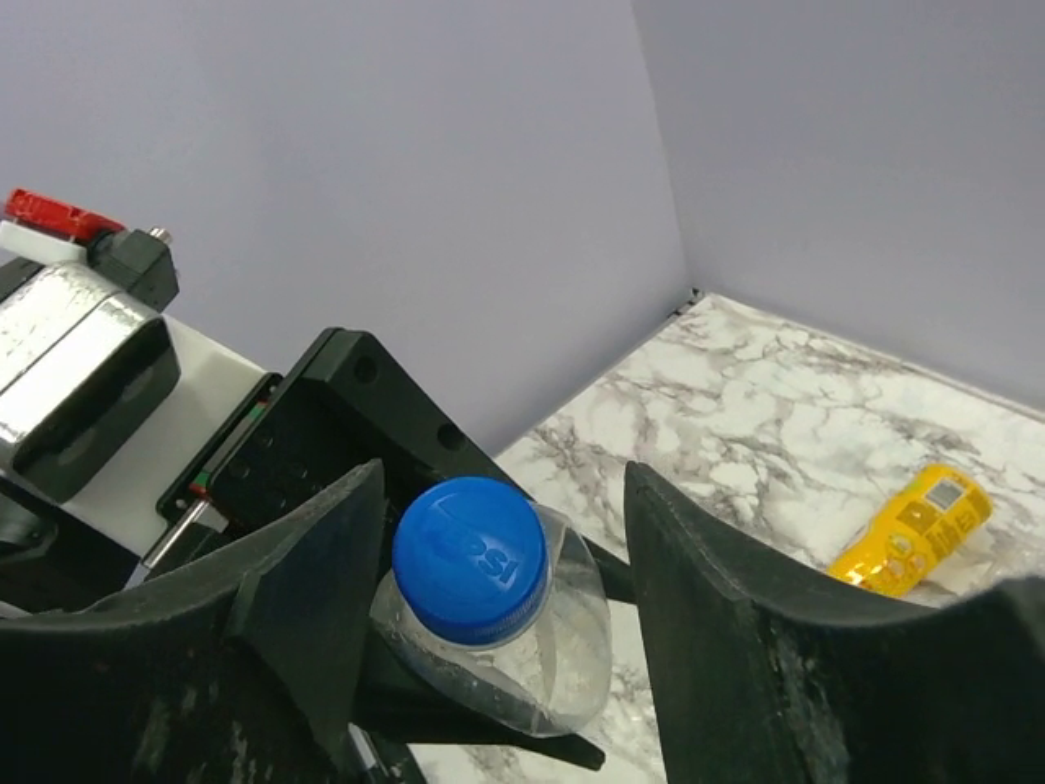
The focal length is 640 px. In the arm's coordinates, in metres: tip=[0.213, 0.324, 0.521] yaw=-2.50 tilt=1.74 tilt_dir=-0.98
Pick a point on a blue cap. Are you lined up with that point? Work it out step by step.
Blue cap: pixel (469, 551)
Going straight down, the gripper lands at: (548, 574)
Offset right in the image ~ -0.001 m
Offset up in the image ~ -0.029 m (as if seen from straight overhead; perspective puts the point's pixel above the landing spot)
Image right, in the arm's axes = (cos(yaw), sin(yaw)) = (cos(-2.50), sin(-2.50)) = (-0.801, -0.598)
Image up, in the arm's axes = (-sin(yaw), cos(yaw)) = (0.598, -0.801)
Move = offset right * image right + offset up * image up = -0.001 * (-0.801, -0.598) + (-0.029) * (0.598, -0.801) = (-0.017, 0.024) m
New position = tip + move = (0.213, 0.324) + (-0.017, 0.024) = (0.196, 0.348) m
Length of the move = sqrt((-0.017)**2 + 0.024**2) = 0.029 m
Lined up (within 0.02 m)? 0.029 >= 0.02, so no
